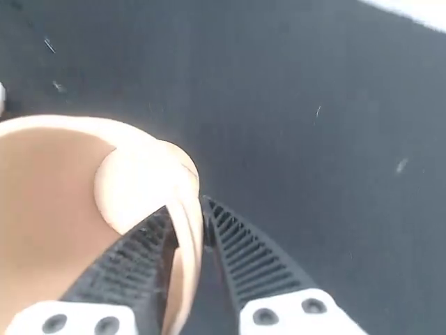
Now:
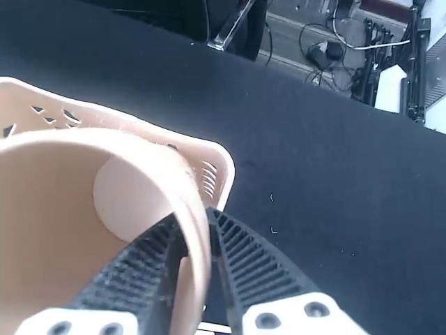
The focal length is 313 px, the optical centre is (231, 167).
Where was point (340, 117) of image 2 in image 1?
out of view
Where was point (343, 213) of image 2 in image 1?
[145, 64]
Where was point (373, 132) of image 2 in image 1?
out of view
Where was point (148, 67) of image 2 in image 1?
out of view
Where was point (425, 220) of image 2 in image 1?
[239, 58]
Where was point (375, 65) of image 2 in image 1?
out of view
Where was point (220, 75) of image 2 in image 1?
out of view
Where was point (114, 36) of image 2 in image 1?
out of view
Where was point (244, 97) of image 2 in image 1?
out of view
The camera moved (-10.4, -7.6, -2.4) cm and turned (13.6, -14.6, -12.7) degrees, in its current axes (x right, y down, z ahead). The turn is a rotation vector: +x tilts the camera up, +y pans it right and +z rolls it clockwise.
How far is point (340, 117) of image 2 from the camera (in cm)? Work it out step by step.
In image 1: out of view, so can't triangulate
Depth ≈ 36.8 cm
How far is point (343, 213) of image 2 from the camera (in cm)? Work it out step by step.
In image 1: (145, 64)
Lens distortion: small
Corrected for the turn = (145, 64) rotated by (-13.6, 14.6, 12.7) degrees = (243, 137)
Parallax in x = 243 − 343 = -100 px
Pixels from centre = 243 − 231 = 12 px
Depth = (focal length × move right − pixels from centre × move ahead) / parallax = (313 × (-10.4) − 12 × (-2.4)) / (-100) = (-3255.2 − (-28.8)) / (-100) = -3226.4 / (-100) = 32.3 cm
